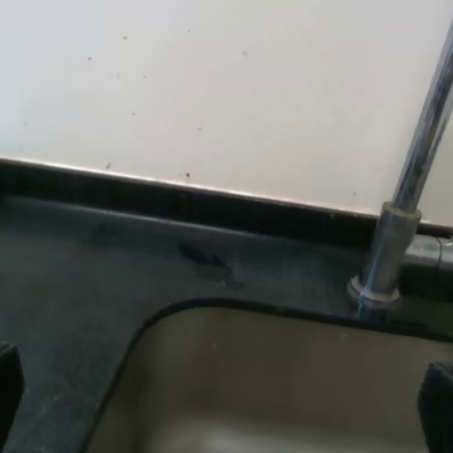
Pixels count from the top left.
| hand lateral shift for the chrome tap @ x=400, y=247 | 6.6 inches to the right |
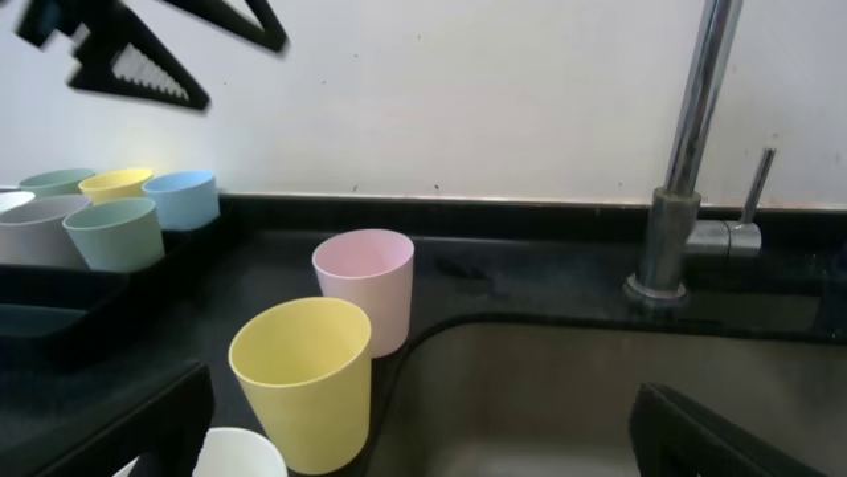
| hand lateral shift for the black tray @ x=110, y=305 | 10.5 inches to the left |
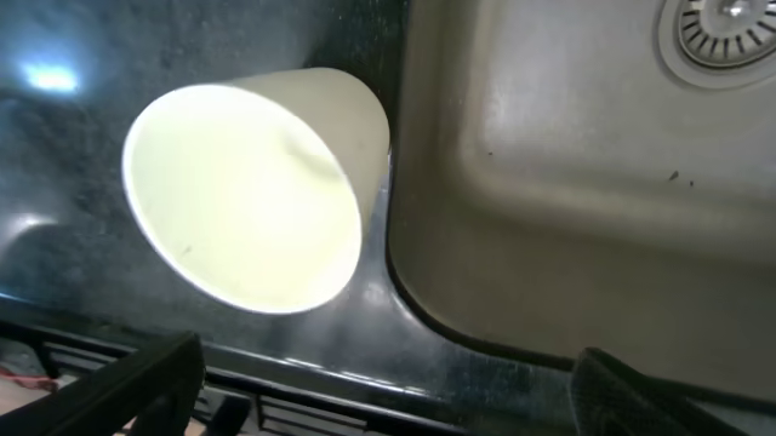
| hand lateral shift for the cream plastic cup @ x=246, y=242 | 2.1 inches to the left |
